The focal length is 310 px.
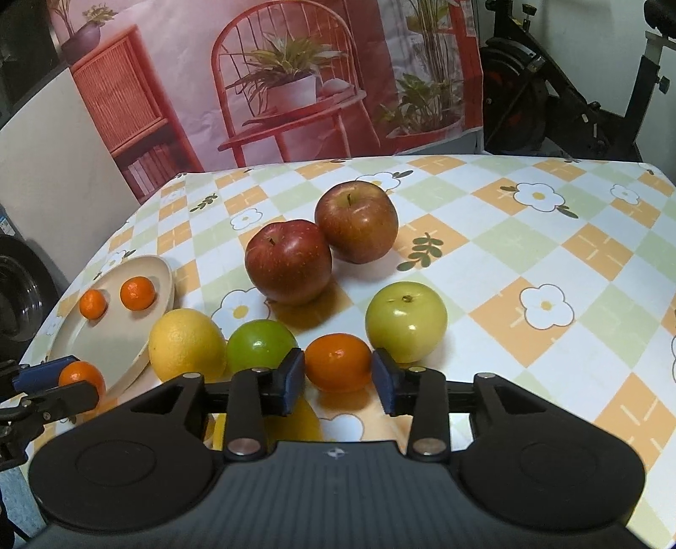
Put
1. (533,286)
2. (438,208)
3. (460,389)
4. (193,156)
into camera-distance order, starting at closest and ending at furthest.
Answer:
(460,389)
(533,286)
(438,208)
(193,156)

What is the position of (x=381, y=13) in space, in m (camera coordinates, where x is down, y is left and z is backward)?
(-0.780, -0.134, -0.675)

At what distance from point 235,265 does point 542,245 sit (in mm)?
280

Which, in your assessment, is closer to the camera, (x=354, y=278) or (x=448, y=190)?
(x=354, y=278)

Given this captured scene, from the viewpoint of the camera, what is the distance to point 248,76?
676mm

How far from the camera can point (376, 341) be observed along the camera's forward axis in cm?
17.1

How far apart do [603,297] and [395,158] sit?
300 mm

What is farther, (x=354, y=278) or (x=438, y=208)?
(x=438, y=208)

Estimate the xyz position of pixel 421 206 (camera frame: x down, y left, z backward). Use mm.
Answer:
(-70, -82, -293)

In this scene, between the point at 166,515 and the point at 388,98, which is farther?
the point at 388,98

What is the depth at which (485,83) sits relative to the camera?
0.98m

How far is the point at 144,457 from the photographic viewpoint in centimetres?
4.6

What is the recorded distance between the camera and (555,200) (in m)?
0.25

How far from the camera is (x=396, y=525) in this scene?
1.44 inches

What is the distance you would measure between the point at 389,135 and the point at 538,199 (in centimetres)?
79.5

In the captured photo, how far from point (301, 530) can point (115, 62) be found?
898 mm

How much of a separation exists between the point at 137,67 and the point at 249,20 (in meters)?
0.30

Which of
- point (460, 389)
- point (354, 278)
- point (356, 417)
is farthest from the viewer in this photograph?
point (354, 278)

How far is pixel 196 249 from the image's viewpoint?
1.120 ft

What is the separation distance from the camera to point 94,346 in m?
0.26

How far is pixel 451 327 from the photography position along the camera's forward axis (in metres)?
0.19

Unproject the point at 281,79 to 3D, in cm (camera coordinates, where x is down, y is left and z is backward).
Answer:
(-53.5, 14.6, -71.4)

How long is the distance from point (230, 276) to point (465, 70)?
3.600 ft
